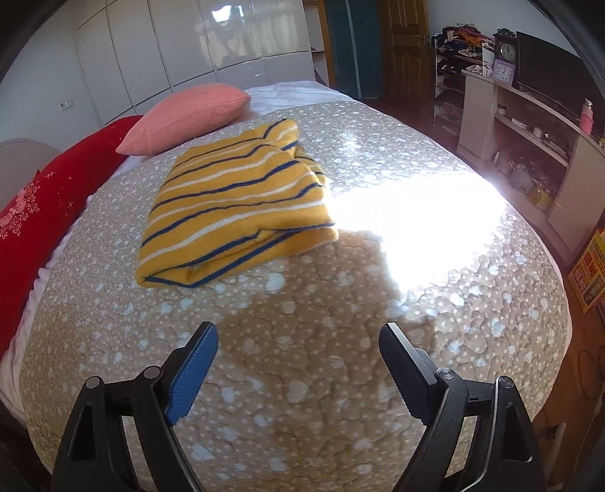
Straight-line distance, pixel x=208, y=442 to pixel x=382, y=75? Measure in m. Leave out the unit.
3.57
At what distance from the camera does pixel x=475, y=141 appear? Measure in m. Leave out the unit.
1.08
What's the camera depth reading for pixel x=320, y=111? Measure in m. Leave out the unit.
0.51
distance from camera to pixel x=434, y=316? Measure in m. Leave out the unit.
0.16
